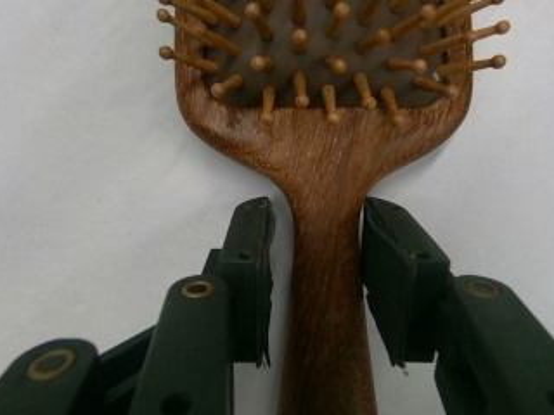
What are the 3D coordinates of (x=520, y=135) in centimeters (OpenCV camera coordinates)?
(7.5, -2.2, 11.5)

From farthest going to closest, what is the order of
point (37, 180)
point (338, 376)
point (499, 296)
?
point (37, 180)
point (338, 376)
point (499, 296)

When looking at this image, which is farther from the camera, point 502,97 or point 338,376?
point 502,97

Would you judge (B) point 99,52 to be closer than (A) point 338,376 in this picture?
No

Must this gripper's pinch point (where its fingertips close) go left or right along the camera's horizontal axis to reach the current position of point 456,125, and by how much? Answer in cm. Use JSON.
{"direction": "right", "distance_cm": 3.2}

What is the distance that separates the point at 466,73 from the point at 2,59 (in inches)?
5.26

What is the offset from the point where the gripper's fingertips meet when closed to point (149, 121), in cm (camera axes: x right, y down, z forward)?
(-4.9, -3.3, 0.1)

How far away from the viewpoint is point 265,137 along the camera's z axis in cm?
8.5

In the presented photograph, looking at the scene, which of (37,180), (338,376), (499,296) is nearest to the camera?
(499,296)

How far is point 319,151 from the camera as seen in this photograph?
84mm

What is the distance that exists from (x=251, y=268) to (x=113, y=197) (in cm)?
6.2

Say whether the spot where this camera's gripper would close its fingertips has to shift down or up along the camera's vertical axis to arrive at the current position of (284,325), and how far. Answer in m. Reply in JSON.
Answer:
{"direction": "down", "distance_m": 0.026}

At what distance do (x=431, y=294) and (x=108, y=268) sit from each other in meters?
0.09

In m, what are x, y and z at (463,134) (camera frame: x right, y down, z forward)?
(0.057, -0.023, 0.115)

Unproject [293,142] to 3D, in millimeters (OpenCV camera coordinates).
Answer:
(4, -15, 85)

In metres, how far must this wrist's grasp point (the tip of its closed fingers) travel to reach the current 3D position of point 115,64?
0.08

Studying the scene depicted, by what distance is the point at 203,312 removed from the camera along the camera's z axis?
63 millimetres

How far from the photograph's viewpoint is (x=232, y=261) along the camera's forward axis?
7.0cm

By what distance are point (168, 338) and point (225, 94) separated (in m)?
0.05

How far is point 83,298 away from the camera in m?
0.11

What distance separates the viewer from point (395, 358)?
0.246ft

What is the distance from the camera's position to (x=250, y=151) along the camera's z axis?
8.5cm

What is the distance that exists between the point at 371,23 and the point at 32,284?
0.11 m

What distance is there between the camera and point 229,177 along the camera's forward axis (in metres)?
0.11

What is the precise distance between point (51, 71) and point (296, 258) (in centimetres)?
9.7

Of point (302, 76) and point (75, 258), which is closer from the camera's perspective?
point (302, 76)

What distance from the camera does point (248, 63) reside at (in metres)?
0.08
